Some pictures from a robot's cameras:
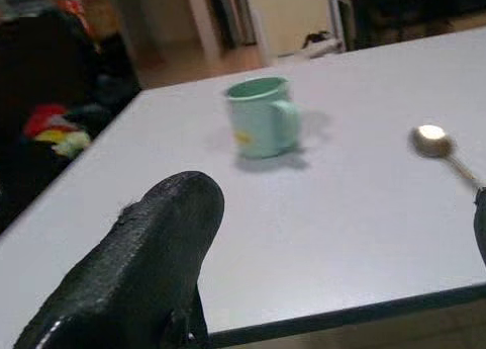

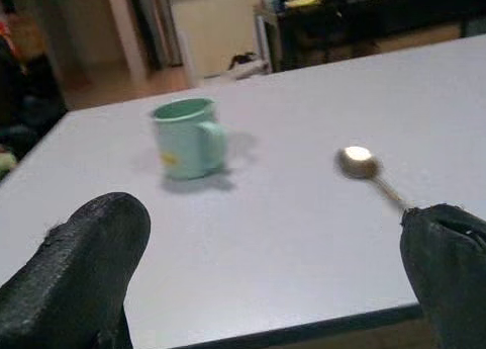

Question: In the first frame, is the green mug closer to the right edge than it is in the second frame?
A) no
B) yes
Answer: B) yes

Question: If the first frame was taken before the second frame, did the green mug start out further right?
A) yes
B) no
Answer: A) yes

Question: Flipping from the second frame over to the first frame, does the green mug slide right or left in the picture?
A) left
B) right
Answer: B) right

